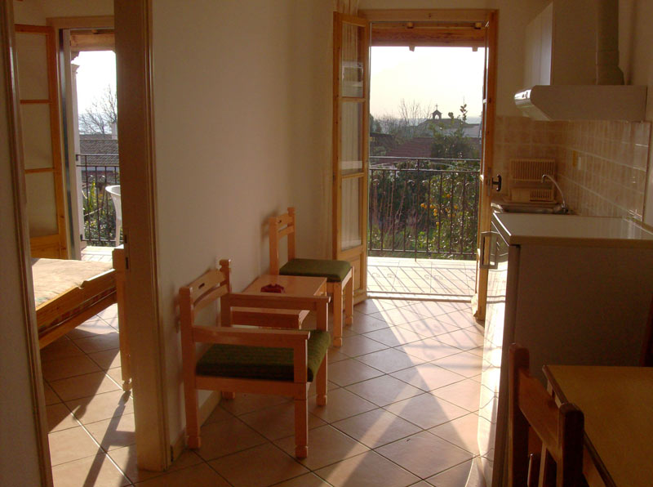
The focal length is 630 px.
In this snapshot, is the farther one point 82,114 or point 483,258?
point 82,114

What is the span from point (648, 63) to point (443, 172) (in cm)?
422

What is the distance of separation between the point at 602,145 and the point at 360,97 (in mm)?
1941

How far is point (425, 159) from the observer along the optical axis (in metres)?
7.17

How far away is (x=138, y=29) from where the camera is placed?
7.95ft

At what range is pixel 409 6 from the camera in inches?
191

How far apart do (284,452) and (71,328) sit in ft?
5.24

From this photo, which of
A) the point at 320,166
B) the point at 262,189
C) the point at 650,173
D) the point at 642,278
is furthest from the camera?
the point at 320,166

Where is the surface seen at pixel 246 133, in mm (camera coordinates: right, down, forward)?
(-480, -662, 3805)

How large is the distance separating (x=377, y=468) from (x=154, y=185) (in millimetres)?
1546

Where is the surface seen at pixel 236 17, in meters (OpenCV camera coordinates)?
(-0.50, -1.26, 3.52)

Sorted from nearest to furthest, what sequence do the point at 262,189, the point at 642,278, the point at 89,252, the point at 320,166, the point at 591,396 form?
1. the point at 591,396
2. the point at 642,278
3. the point at 262,189
4. the point at 320,166
5. the point at 89,252

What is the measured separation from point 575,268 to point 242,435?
5.70 ft

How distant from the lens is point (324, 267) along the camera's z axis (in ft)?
14.6

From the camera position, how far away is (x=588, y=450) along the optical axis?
1328 mm

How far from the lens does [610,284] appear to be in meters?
2.28

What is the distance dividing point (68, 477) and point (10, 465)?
1.04 meters

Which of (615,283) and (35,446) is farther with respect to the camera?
(615,283)

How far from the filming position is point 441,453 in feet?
9.51

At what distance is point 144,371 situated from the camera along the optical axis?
264 centimetres

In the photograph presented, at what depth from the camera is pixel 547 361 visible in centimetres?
234

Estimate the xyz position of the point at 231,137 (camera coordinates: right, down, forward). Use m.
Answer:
(-0.53, -0.59, 3.52)

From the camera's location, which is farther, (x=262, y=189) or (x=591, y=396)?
(x=262, y=189)
